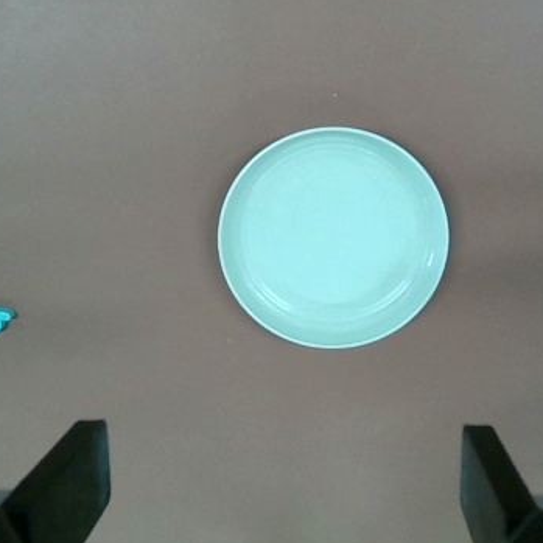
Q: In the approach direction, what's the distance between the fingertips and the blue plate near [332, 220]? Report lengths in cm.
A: 37.4 centimeters
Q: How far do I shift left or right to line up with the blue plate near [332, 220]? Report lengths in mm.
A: right: 16 millimeters
